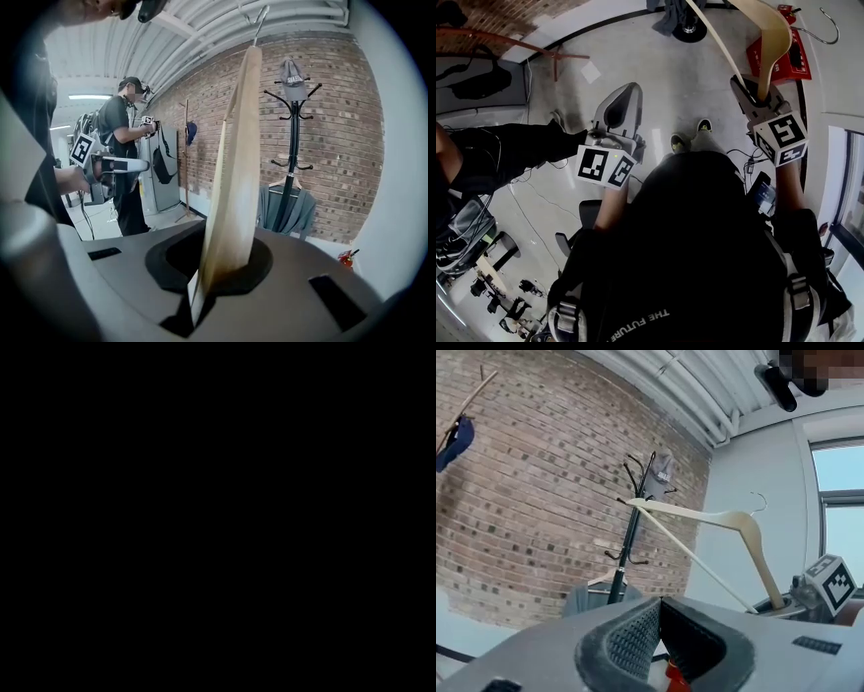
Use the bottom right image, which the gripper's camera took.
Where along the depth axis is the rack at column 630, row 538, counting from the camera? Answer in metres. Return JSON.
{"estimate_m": 0.83}
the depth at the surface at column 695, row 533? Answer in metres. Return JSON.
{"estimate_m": 1.60}
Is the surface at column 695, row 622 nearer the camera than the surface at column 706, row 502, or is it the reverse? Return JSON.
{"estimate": "surface at column 695, row 622"}
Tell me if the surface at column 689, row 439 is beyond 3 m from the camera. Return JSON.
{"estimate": false}
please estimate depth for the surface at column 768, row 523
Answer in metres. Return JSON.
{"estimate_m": 1.12}
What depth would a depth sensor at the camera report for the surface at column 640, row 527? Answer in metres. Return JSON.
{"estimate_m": 1.21}
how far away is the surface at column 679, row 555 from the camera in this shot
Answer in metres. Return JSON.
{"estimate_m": 1.45}
